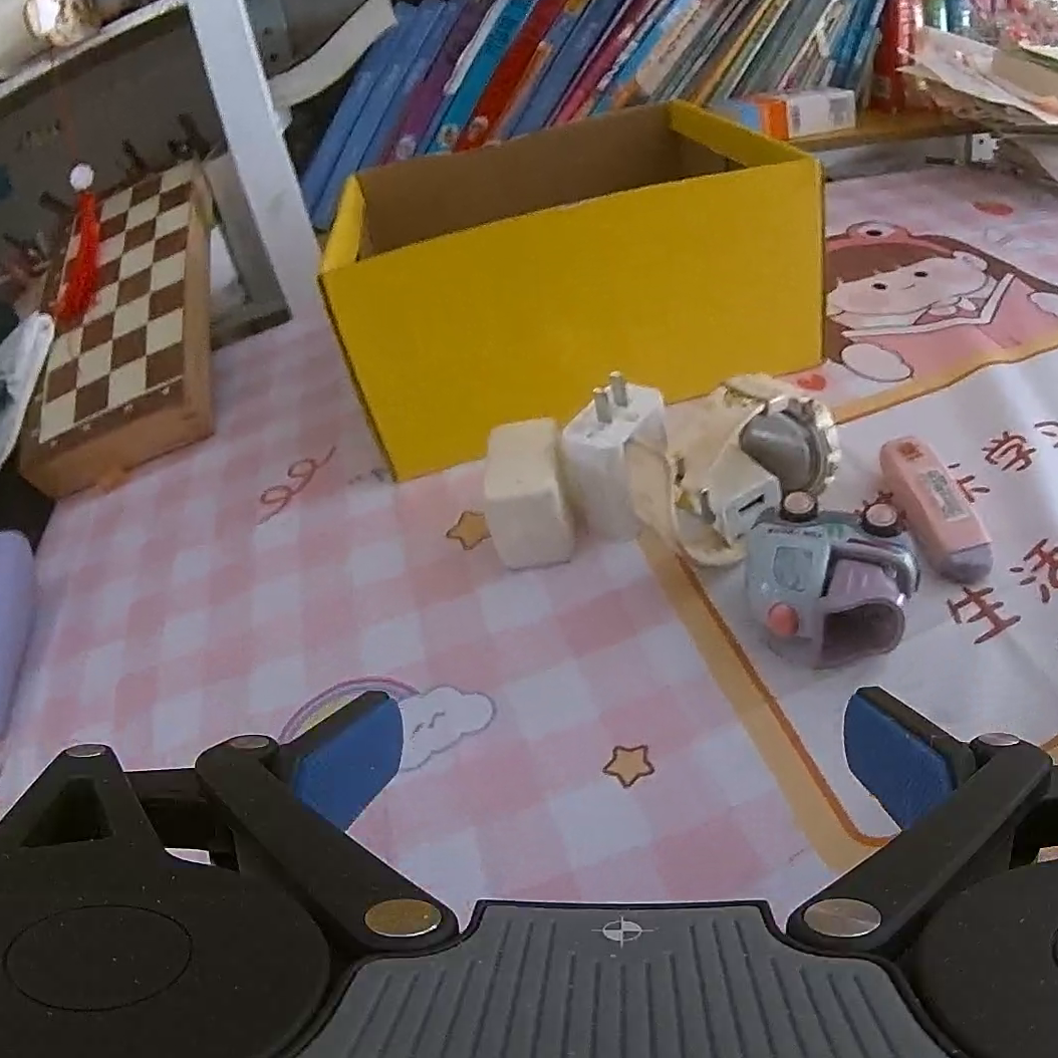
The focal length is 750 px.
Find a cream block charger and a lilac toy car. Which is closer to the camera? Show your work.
Cream block charger: pixel (529, 508), depth ≈ 29.1 cm
Lilac toy car: pixel (825, 588), depth ≈ 24.2 cm
Depths: 24.2 < 29.1
Closer: lilac toy car
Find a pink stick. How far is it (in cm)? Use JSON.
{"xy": [936, 508], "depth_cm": 28.2}
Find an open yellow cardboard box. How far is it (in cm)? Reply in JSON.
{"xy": [584, 297], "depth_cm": 33.6}
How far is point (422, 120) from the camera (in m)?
0.59
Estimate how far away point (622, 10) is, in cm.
57.6
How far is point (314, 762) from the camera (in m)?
0.10
